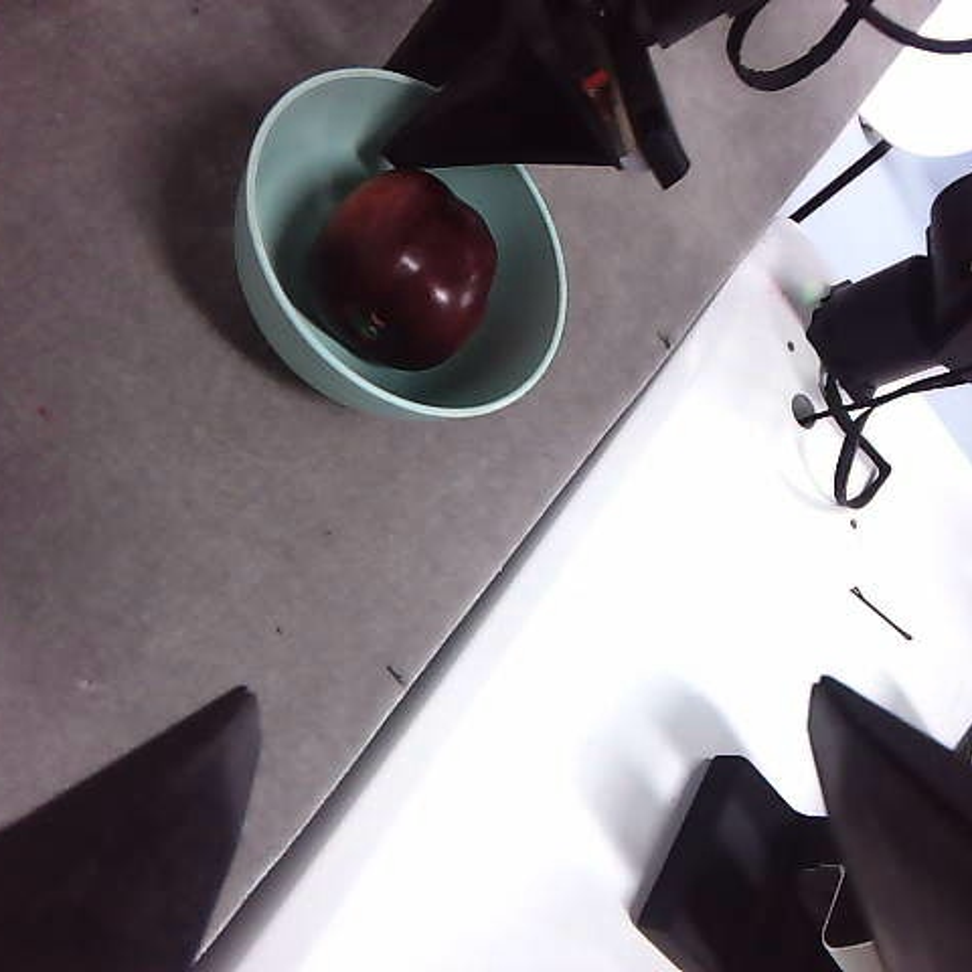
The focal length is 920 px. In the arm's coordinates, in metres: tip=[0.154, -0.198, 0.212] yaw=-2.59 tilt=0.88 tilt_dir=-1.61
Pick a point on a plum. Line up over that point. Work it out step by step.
Plum: at (408, 264)
Where the gripper would land: (178, 770)
Offset right in the image ≈ 0.041 m
Offset up in the image ≈ 0.159 m
Image right, in the arm's axes = (cos(yaw), sin(yaw)) = (cos(-2.59), sin(-2.59)) = (-0.852, -0.524)
Image up, in the arm's axes = (-sin(yaw), cos(yaw)) = (0.524, -0.852)
Move = offset right × image right + offset up × image up = 0.041 × (-0.852, -0.524) + 0.159 × (0.524, -0.852) = (0.048, -0.157) m
Goal = tip + move = (0.154, -0.198) + (0.048, -0.157) = (0.202, -0.355) m
Length of the move = √(0.048² + (-0.157)²) = 0.164 m
Lined up to begin with (within 0.02 m)? 0.164 ≥ 0.02, so no
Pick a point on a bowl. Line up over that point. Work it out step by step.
Bowl: at (274, 294)
Where the gripper would land: (178, 770)
Offset right in the image ≈ -0.004 m
Offset up in the image ≈ 0.131 m
Image right, in the arm's axes = (cos(yaw), sin(yaw)) = (cos(-2.59), sin(-2.59)) = (-0.852, -0.524)
Image up, in the arm's axes = (-sin(yaw), cos(yaw)) = (0.524, -0.852)
Move = offset right × image right + offset up × image up = -0.004 × (-0.852, -0.524) + 0.131 × (0.524, -0.852) = (0.072, -0.110) m
Goal = tip + move = (0.154, -0.198) + (0.072, -0.110) = (0.226, -0.308) m
Length of the move = √(0.072² + (-0.110)²) = 0.131 m
Lined up to begin with (within 0.02 m)? 0.131 ≥ 0.02, so no
